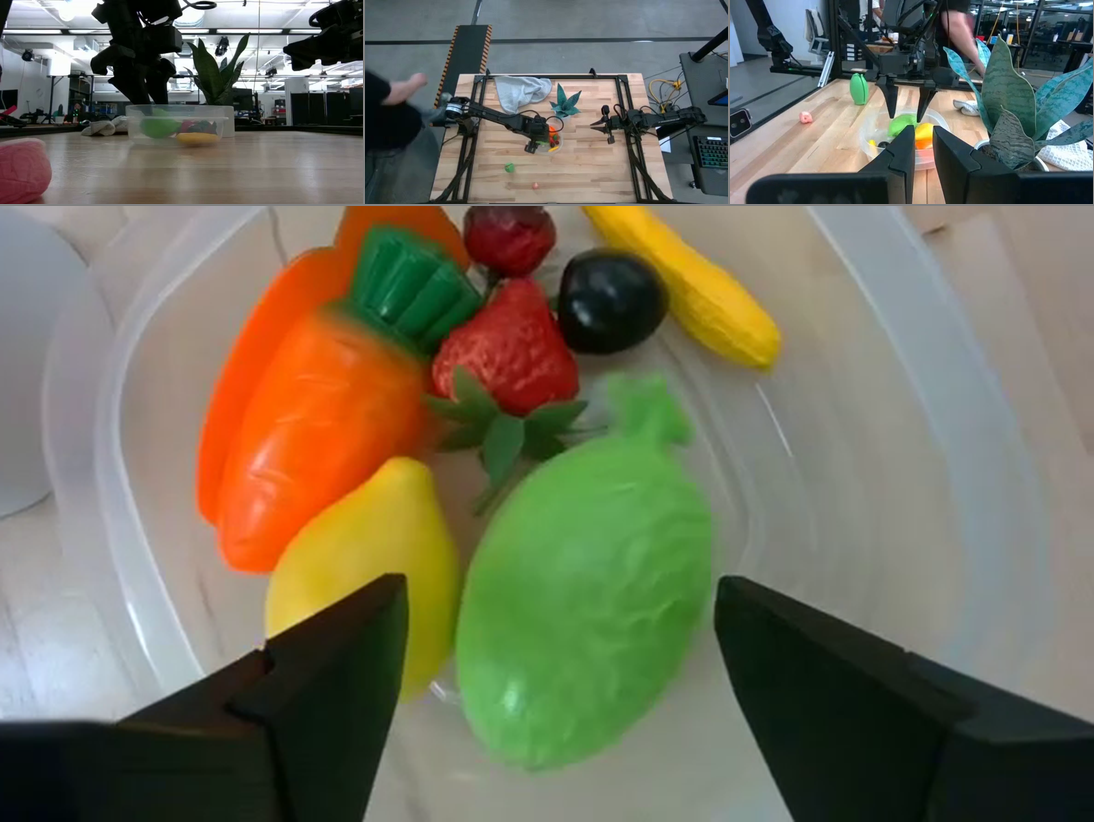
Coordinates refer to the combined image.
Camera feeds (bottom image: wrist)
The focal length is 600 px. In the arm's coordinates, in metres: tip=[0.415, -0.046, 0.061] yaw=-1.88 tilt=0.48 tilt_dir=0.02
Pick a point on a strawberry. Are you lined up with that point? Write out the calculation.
Strawberry: pixel (508, 361)
Where the gripper would land: (575, 590)
Gap right in the picture ≈ -0.018 m
Gap up in the picture ≈ 0.060 m
Picture right, in the arm's axes = (cos(yaw), sin(yaw)) = (cos(-1.88), sin(-1.88)) = (-0.304, -0.953)
Picture up, in the arm's axes = (-sin(yaw), cos(yaw)) = (0.953, -0.304)
Move = gap right × picture right + gap up × picture up = -0.018 × (-0.304, -0.953) + 0.060 × (0.953, -0.304) = (0.063, -0.001) m
Goal = tip + move = (0.415, -0.046) + (0.063, -0.001) = (0.478, -0.047) m
Distance to move = √(0.063² + (-0.001)²) = 0.063 m
Lined up (within 0.02 m)? 0.063 ≥ 0.02, so no
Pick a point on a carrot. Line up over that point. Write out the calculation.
Carrot: pixel (314, 417)
Where the gripper would land: (575, 590)
Gap right in the picture ≈ -0.066 m
Gap up in the picture ≈ 0.044 m
Picture right, in the arm's axes = (cos(yaw), sin(yaw)) = (cos(-1.88), sin(-1.88)) = (-0.304, -0.953)
Picture up, in the arm's axes = (-sin(yaw), cos(yaw)) = (0.953, -0.304)
Move = gap right × picture right + gap up × picture up = -0.066 × (-0.304, -0.953) + 0.044 × (0.953, -0.304) = (0.062, 0.050) m
Goal = tip + move = (0.415, -0.046) + (0.062, 0.050) = (0.477, 0.004) m
Distance to move = √(0.062² + 0.050²) = 0.080 m
Lined up to begin with (within 0.02 m)? 0.080 ≥ 0.02, so no
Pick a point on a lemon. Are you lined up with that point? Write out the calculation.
Lemon: pixel (358, 564)
Where the gripper would land: (575, 590)
Gap right in the picture ≈ -0.052 m
Gap up in the picture ≈ 0.006 m
Picture right, in the arm's axes = (cos(yaw), sin(yaw)) = (cos(-1.88), sin(-1.88)) = (-0.304, -0.953)
Picture up, in the arm's axes = (-sin(yaw), cos(yaw)) = (0.953, -0.304)
Move = gap right × picture right + gap up × picture up = -0.052 × (-0.304, -0.953) + 0.006 × (0.953, -0.304) = (0.022, 0.048) m
Goal = tip + move = (0.415, -0.046) + (0.022, 0.048) = (0.437, 0.002) m
Distance to move = √(0.022² + 0.048²) = 0.053 m
Lined up (within 0.02 m)? 0.053 ≥ 0.02, so no
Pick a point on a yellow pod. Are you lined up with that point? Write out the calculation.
Yellow pod: pixel (681, 269)
Where the gripper would land: (575, 590)
Gap right in the picture ≈ 0.028 m
Gap up in the picture ≈ 0.087 m
Picture right, in the arm's axes = (cos(yaw), sin(yaw)) = (cos(-1.88), sin(-1.88)) = (-0.304, -0.953)
Picture up, in the arm's axes = (-sin(yaw), cos(yaw)) = (0.953, -0.304)
Move = gap right × picture right + gap up × picture up = 0.028 × (-0.304, -0.953) + 0.087 × (0.953, -0.304) = (0.074, -0.053) m
Goal = tip + move = (0.415, -0.046) + (0.074, -0.053) = (0.489, -0.099) m
Distance to move = √(0.074² + (-0.053)²) = 0.091 m
Lined up (within 0.02 m)? 0.091 ≥ 0.02, so no
